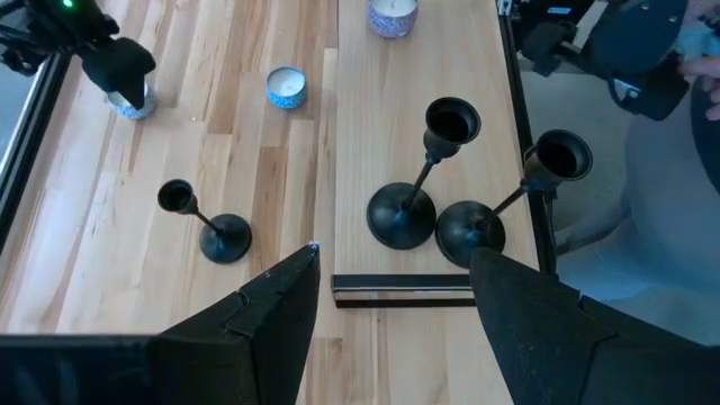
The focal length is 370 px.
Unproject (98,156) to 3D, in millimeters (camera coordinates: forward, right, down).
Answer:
(530, -388, -72)

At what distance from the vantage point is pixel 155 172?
52.8 centimetres

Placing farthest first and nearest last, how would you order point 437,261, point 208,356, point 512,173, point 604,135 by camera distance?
point 604,135
point 512,173
point 437,261
point 208,356

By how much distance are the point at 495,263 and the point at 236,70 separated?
0.61 meters

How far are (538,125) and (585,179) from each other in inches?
12.09

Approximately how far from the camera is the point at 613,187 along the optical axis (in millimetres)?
1527

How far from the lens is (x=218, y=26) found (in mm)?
630

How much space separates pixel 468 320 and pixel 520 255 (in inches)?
6.23

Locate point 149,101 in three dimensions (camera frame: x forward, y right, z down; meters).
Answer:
(0.540, -0.319, -0.155)

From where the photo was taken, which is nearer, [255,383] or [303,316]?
[255,383]

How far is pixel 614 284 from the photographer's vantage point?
2.983ft

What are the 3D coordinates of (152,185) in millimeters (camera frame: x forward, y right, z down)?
(521, -302, -30)

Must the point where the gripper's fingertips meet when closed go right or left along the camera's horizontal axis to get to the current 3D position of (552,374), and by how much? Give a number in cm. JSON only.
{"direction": "right", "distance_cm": 2.6}

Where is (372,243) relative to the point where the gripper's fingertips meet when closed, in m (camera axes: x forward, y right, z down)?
(0.248, 0.000, 0.018)

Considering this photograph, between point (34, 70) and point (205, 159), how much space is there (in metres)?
0.21

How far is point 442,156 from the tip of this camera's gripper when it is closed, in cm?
13.2

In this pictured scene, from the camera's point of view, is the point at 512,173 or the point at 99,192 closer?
the point at 512,173

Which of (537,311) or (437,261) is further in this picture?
(437,261)

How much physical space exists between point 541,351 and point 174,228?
1.711 feet

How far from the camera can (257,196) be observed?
52.6 centimetres

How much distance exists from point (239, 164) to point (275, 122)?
0.293 ft

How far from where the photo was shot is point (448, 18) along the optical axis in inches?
18.41

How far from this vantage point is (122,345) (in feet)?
0.11

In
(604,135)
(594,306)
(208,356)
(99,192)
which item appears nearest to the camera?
(208,356)

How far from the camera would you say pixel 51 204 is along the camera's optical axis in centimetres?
50.1

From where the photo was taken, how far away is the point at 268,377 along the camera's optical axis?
2.61 inches

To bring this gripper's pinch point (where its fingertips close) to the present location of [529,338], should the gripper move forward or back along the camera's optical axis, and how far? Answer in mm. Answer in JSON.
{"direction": "back", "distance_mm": 34}
